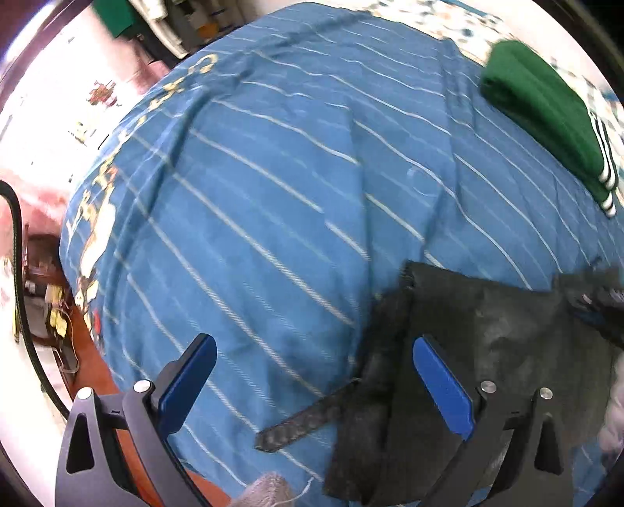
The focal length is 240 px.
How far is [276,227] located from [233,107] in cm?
19.6

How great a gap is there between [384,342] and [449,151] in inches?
7.96

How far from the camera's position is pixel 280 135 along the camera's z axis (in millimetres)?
234

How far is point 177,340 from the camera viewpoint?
185 millimetres

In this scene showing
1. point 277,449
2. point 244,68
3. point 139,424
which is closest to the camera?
point 139,424

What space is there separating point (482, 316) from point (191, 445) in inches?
11.26

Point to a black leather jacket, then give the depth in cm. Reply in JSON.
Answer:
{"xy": [495, 335], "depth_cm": 15.4}

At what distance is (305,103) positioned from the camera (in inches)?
9.51

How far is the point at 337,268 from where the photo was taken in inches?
7.56

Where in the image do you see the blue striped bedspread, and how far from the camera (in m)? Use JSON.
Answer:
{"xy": [272, 187], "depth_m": 0.218}

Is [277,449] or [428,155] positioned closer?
[277,449]

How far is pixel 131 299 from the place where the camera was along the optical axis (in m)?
0.200

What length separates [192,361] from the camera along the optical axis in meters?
0.077

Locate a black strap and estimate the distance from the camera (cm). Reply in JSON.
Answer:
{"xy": [304, 421], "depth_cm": 15.7}

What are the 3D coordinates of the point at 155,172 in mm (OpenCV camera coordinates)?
(-207, -117, 244)

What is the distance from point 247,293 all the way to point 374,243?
114 millimetres

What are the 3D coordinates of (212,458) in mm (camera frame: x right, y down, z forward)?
(-95, 179, 152)

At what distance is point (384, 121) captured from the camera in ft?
0.732

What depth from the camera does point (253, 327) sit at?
18.6cm

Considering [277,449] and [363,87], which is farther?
[363,87]
